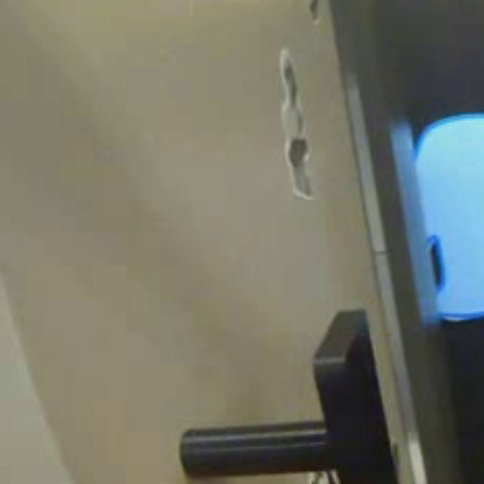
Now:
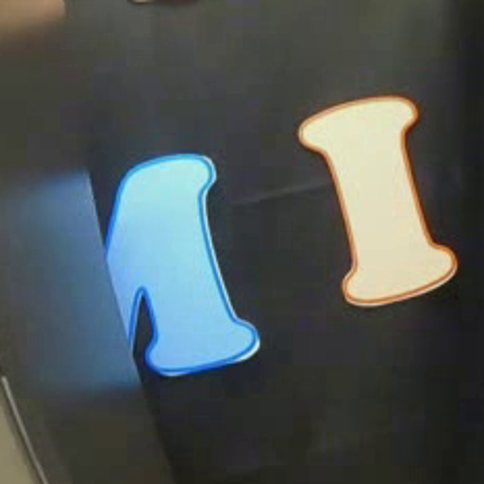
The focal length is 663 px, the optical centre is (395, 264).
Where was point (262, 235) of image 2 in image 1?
out of view
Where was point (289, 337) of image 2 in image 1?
out of view
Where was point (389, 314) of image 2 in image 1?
out of view
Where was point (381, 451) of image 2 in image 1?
out of view
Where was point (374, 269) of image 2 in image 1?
out of view
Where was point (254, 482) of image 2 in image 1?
out of view
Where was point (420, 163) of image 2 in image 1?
out of view
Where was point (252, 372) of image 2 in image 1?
out of view
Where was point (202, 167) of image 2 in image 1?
out of view
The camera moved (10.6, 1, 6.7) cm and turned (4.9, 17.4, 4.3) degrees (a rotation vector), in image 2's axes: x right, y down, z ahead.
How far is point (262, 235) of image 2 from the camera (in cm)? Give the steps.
Same point in image 1: out of view, so can't triangulate
Estimated depth ≈ 83.3 cm
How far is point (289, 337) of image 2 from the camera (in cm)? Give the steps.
Same point in image 1: out of view, so can't triangulate
Estimated depth ≈ 84.5 cm
